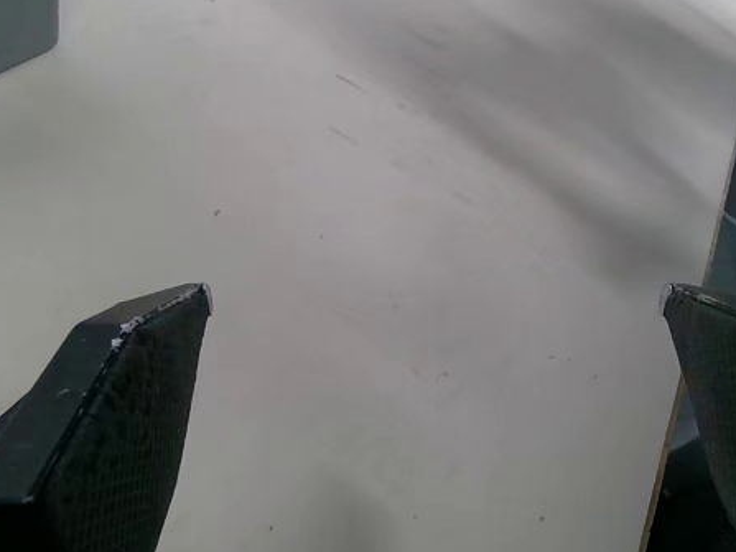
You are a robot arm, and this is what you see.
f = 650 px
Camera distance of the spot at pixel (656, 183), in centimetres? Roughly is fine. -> Looks like 23 centimetres.
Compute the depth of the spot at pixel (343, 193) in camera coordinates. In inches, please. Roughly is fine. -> Estimated at 7 inches.
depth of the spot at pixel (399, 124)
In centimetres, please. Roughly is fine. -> 20 centimetres, roughly.
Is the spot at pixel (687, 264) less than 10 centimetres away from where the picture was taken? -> nope
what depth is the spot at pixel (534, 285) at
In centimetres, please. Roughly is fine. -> I'd estimate 18 centimetres.
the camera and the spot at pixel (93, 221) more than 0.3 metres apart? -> nope
